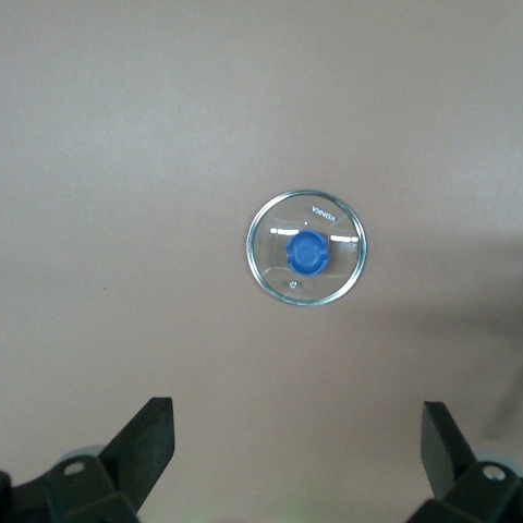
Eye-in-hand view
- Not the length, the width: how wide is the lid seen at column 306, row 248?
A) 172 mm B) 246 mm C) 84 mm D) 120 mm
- A
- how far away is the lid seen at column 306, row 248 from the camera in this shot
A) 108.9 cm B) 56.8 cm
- B
